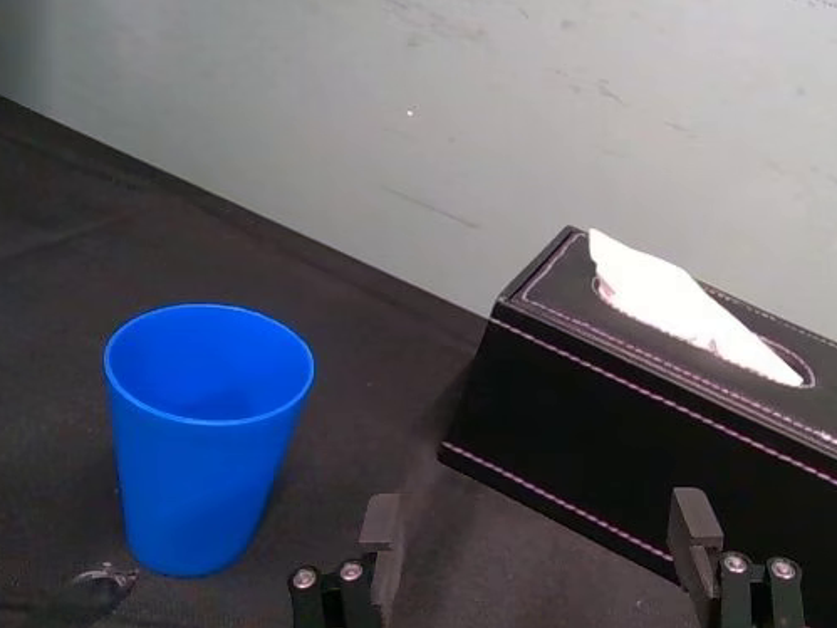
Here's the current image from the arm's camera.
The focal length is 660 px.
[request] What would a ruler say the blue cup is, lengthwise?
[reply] 0.094 m
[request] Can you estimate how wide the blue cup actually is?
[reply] 0.054 m
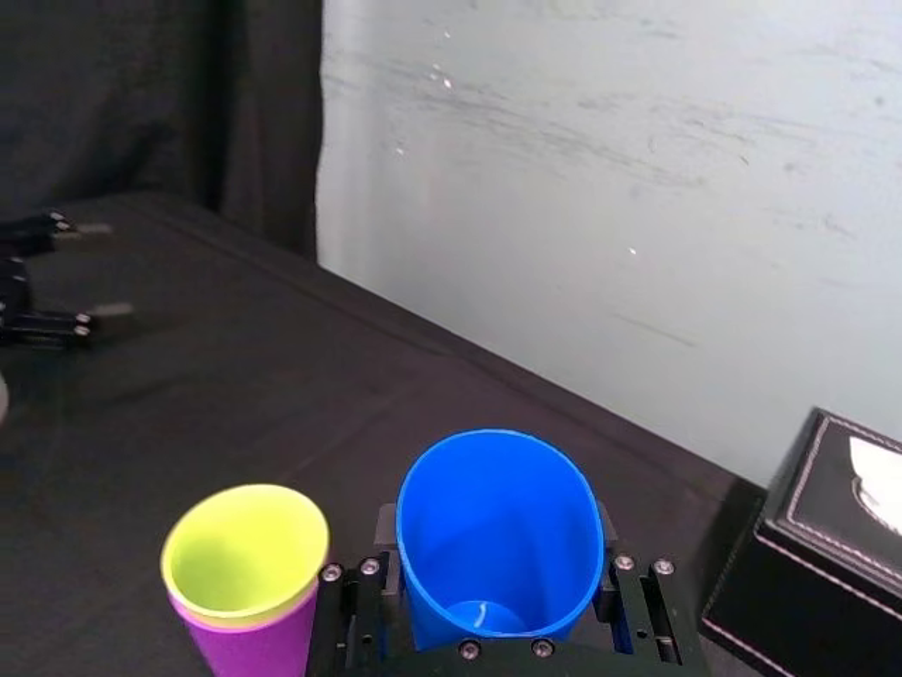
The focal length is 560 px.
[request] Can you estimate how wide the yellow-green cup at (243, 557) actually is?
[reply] 0.064 m
